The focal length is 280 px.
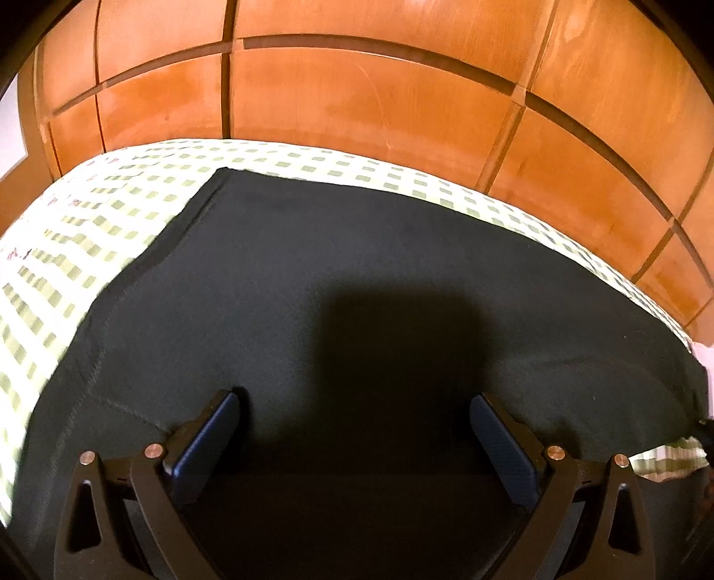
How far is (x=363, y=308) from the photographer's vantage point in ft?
0.491

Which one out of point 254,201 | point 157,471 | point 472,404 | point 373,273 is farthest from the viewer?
point 254,201

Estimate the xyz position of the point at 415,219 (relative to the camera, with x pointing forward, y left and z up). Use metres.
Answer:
(0.198, -0.047, 0.066)

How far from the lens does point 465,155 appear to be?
280 millimetres

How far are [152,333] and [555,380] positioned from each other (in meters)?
0.241

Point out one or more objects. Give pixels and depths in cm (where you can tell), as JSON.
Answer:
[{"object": "black pants", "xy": [338, 267], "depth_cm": 16.6}, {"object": "green-and-white checked sheet", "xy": [67, 249]}, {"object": "wooden panelled wardrobe", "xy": [357, 89], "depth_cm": 24.7}]

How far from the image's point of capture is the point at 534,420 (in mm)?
117

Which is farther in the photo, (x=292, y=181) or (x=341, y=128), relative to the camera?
(x=341, y=128)

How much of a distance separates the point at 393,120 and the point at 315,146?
0.353 ft

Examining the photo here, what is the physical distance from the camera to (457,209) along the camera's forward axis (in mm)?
237

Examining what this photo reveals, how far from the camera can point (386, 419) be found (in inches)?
4.52

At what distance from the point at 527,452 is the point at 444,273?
12.7cm

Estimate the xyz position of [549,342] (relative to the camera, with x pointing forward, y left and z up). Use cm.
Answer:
(14.9, -13.3, -2.5)

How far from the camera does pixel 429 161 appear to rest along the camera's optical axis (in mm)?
299

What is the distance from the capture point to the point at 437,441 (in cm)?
11.0

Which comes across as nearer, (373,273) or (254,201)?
(373,273)

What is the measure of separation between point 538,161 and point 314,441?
37.4 cm

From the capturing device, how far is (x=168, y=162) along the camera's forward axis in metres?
0.244
